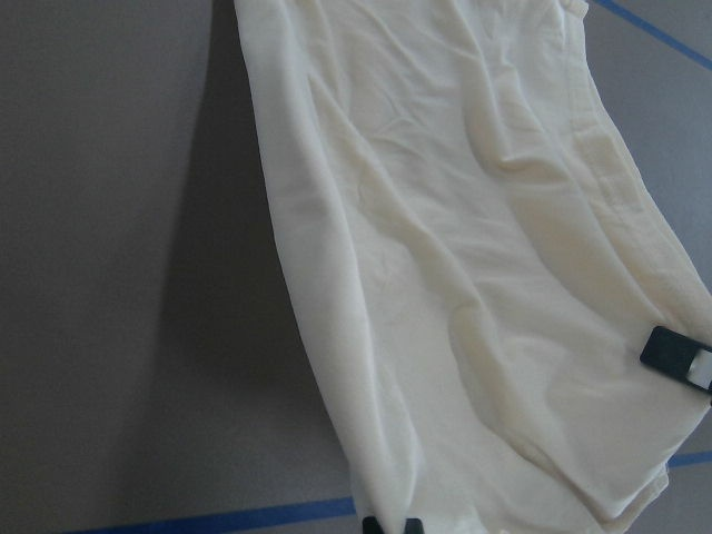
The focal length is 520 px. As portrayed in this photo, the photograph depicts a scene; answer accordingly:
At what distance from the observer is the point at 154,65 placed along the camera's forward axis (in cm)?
25.2

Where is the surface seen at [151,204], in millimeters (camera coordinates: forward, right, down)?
(248, -98, -32)

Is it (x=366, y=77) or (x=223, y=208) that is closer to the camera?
(x=223, y=208)

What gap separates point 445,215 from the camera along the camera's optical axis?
31.3 cm

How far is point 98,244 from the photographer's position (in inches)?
9.25

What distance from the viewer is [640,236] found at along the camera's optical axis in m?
0.348

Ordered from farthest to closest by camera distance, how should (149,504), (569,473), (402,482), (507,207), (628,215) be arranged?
(628,215), (507,207), (569,473), (149,504), (402,482)

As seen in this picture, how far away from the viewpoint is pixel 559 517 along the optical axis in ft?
0.891

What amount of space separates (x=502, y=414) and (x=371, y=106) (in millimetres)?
191

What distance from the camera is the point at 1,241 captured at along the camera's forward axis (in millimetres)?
217

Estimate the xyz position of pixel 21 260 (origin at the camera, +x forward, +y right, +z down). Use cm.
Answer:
(22.0, -14.3, -0.4)

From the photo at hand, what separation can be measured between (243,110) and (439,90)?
0.419 feet

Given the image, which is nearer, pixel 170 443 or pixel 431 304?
pixel 170 443

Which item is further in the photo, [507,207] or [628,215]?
[628,215]

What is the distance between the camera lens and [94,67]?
23.9 cm

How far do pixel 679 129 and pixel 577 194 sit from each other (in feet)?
0.750

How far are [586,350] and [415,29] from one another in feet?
0.738

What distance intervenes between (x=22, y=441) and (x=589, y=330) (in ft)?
1.002

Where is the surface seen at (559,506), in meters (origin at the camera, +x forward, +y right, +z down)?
(0.274, 0.107, 0.126)

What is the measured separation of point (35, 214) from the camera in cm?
22.4

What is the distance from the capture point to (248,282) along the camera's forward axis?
0.269 m

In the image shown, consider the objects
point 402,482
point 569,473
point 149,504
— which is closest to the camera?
point 402,482

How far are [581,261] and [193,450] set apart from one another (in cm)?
25.9
